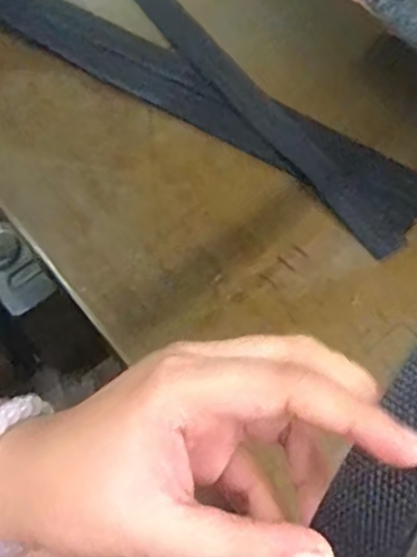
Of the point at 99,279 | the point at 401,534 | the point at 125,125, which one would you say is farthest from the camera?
the point at 125,125

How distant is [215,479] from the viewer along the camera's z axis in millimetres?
238

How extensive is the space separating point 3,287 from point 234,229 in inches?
23.43

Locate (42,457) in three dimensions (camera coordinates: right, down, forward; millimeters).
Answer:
(-55, 58, 219)

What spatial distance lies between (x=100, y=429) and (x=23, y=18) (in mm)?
420

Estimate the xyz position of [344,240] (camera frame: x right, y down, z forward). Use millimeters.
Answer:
(96, -27, 452)

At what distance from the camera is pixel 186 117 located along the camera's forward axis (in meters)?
0.501

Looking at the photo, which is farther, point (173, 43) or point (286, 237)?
point (173, 43)

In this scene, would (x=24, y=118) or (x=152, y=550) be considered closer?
(x=152, y=550)

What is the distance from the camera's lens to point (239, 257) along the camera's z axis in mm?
445

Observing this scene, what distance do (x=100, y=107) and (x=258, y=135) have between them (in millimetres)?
124

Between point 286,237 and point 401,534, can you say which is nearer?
point 401,534

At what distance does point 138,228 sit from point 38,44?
0.194 m

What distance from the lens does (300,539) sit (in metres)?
0.197

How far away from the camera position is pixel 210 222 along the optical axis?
1.497 ft

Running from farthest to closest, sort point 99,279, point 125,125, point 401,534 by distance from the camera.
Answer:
1. point 125,125
2. point 99,279
3. point 401,534

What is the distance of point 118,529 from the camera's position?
8.16 inches

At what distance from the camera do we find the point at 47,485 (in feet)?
0.713

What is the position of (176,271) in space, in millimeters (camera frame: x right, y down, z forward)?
(-22, -5, 440)

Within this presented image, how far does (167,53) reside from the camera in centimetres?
51.5

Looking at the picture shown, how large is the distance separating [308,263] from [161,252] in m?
0.101

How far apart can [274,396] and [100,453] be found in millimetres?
59

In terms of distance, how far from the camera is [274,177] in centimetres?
48.2
